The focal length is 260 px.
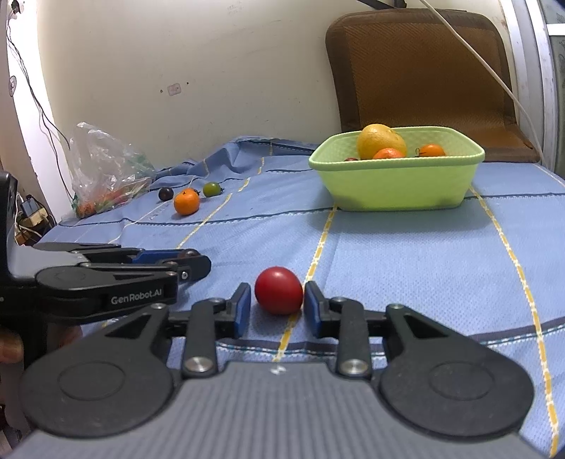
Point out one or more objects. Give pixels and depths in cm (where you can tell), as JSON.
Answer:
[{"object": "clear plastic bag", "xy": [106, 166]}, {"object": "light green basin", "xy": [396, 184], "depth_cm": 20.9}, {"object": "large yellow citrus", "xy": [381, 141], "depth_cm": 28.2}, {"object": "red tomato", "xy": [279, 290], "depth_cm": 13.6}]

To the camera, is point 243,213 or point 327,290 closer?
point 327,290

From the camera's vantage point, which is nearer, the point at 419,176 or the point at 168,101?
the point at 419,176

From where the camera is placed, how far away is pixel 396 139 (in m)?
0.282

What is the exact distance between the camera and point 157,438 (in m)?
0.032

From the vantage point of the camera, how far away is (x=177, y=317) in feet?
0.280

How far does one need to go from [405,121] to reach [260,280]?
1.429 ft

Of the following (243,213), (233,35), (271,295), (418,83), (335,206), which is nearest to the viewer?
(271,295)

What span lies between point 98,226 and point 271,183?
359 millimetres

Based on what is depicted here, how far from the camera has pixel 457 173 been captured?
0.181 metres

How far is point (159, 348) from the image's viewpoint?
6.9 centimetres

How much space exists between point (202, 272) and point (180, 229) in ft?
0.430

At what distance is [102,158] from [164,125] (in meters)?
0.174

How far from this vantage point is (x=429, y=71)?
354 millimetres

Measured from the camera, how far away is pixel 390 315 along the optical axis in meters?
0.079

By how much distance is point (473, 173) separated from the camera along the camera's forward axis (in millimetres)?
182

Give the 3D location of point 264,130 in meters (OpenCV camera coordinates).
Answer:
(-0.024, -0.203, 0.529)

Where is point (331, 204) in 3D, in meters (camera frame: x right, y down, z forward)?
(0.059, -0.023, 0.278)
